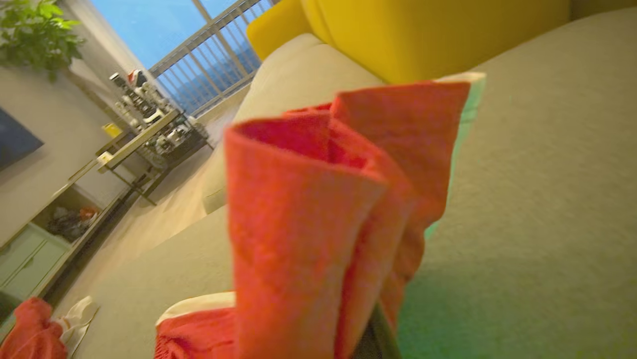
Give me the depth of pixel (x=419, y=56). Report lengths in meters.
0.434 m
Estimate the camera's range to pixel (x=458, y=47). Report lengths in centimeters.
41.6 cm
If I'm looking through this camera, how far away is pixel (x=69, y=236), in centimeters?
185.0 cm
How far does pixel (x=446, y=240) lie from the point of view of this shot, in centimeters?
16.9 cm
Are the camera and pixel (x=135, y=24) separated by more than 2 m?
yes
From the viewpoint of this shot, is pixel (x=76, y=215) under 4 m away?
yes
